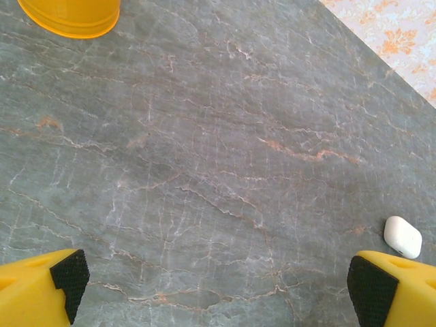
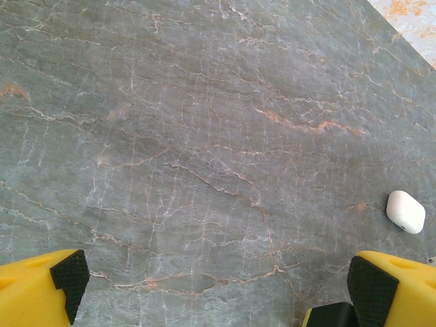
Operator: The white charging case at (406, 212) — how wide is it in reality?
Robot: 61 mm.
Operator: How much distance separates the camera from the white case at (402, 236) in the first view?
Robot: 359 mm.
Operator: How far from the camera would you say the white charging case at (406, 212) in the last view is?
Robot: 343 mm.
